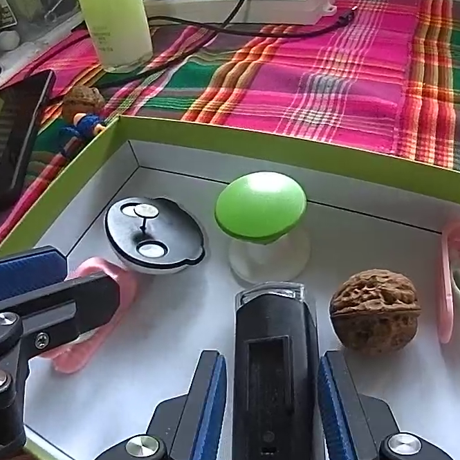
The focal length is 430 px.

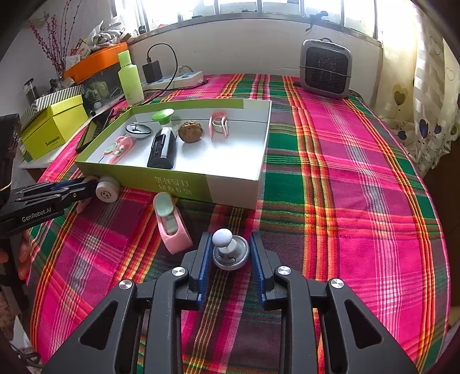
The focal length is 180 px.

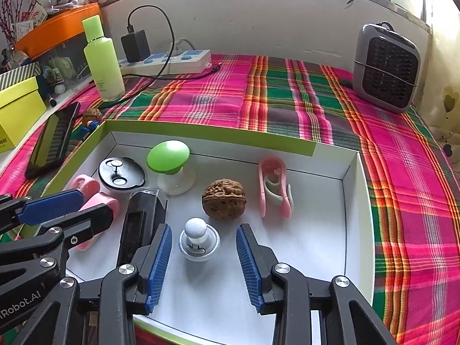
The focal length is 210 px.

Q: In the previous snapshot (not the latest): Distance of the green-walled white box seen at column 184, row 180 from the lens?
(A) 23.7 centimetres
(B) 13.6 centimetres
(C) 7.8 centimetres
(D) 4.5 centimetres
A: (B) 13.6 centimetres
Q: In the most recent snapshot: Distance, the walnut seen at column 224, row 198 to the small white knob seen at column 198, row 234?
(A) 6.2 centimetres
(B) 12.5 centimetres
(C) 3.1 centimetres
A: (C) 3.1 centimetres
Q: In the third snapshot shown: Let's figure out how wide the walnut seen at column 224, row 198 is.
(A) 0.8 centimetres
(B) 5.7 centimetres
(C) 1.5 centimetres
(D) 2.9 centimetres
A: (D) 2.9 centimetres
